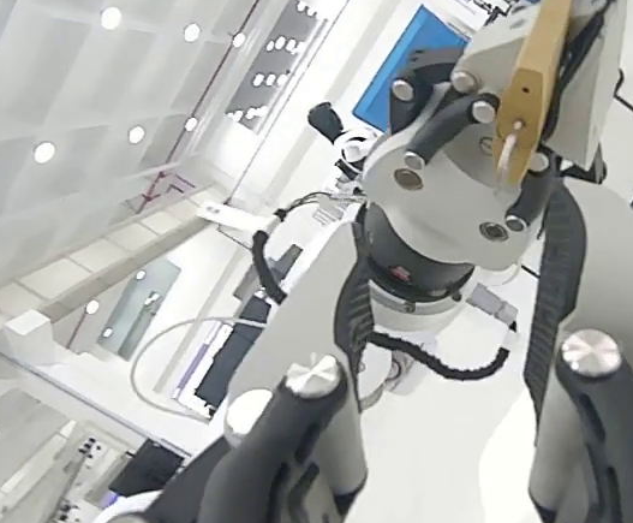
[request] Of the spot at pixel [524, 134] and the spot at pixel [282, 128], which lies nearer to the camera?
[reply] the spot at pixel [524, 134]
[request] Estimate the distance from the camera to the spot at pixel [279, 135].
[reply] 561 centimeters
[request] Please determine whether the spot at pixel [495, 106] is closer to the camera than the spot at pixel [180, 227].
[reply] yes
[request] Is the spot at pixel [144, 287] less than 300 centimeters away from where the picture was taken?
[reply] no
